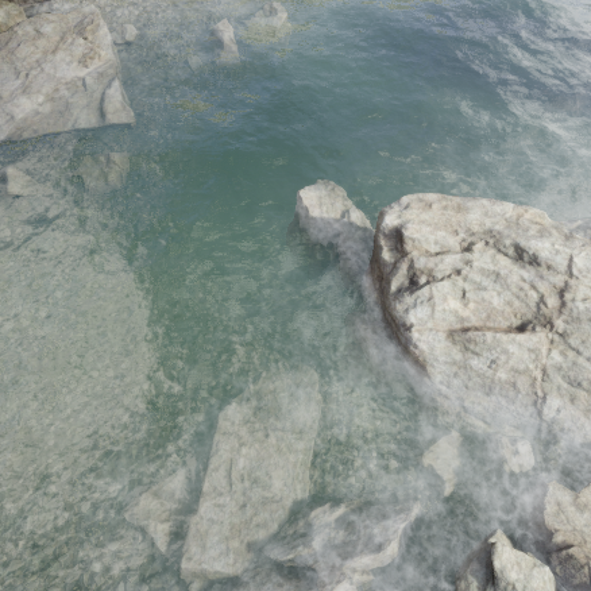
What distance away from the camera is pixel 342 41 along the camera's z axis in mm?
17594

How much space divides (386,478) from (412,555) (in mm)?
1440

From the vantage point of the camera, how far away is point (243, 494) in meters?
8.50

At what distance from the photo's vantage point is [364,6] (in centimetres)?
1889

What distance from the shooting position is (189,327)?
10972mm

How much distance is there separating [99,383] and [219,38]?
42.2ft

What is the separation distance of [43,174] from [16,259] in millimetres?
2909

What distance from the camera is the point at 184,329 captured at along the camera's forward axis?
1092 centimetres

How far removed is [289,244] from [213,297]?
268cm

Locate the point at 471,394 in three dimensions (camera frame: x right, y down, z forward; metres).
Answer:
(3.65, 2.06, 8.82)

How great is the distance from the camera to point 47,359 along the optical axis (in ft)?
33.8

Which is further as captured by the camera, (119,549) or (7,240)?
(7,240)

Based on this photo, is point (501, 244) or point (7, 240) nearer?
point (501, 244)

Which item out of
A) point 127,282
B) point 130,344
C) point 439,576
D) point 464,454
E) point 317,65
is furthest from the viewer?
point 317,65

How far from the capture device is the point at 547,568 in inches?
267

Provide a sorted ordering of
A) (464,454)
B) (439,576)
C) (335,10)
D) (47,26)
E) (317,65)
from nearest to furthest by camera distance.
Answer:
(439,576), (464,454), (47,26), (317,65), (335,10)

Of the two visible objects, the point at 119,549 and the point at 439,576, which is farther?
the point at 119,549

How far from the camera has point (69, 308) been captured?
1098 cm

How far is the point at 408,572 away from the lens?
301 inches

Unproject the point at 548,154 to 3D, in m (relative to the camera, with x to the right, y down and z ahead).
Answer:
(8.95, -4.97, 14.99)

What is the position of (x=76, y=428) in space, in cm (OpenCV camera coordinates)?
(-472, 288, 948)

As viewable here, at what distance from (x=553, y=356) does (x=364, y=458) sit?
4.35 m

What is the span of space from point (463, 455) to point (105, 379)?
808 centimetres
